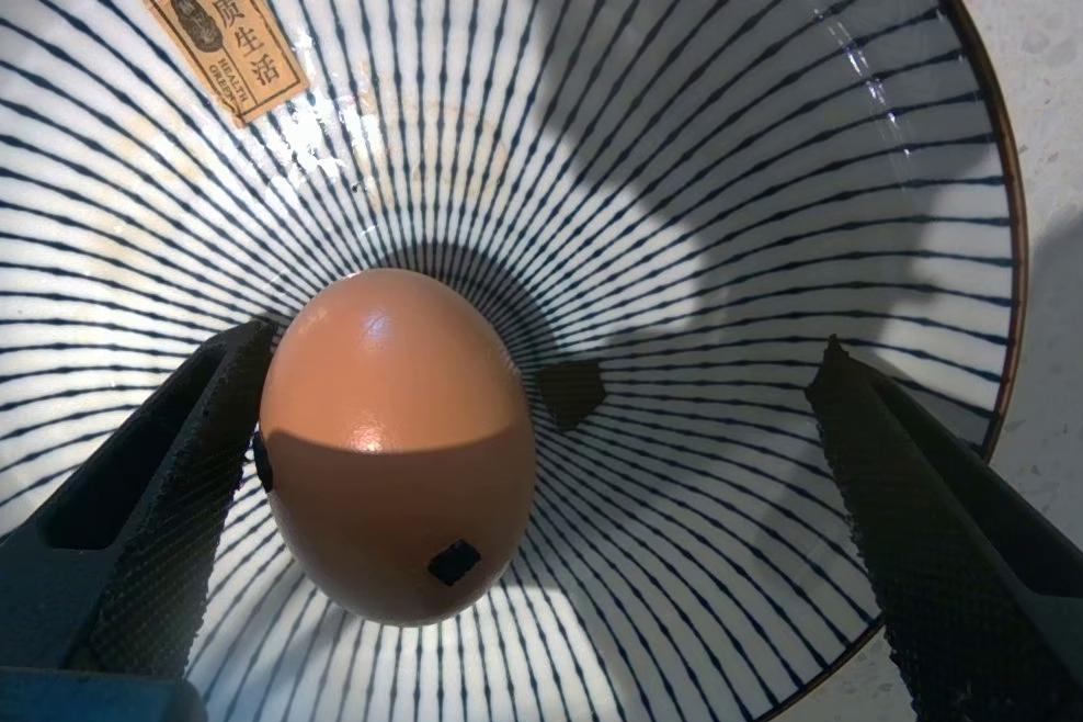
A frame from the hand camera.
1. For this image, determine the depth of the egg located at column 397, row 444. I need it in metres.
About 0.094m.
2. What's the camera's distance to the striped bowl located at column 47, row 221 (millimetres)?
Approximately 117mm.
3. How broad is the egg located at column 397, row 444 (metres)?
Around 0.038m across.
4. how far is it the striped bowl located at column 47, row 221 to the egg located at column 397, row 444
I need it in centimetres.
7.4cm
